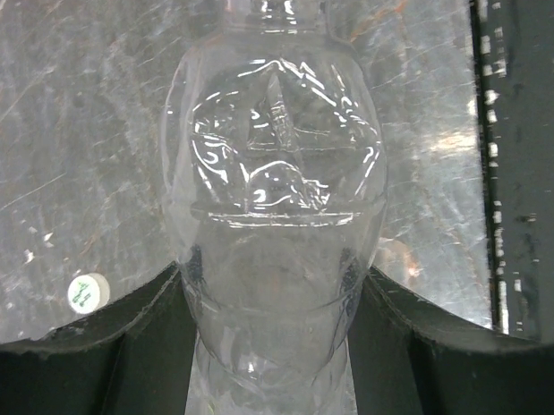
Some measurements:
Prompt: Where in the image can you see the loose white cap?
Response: column 88, row 293

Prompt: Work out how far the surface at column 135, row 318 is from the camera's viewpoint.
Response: 3.3 inches.

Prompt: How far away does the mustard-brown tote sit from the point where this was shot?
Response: No mustard-brown tote visible.

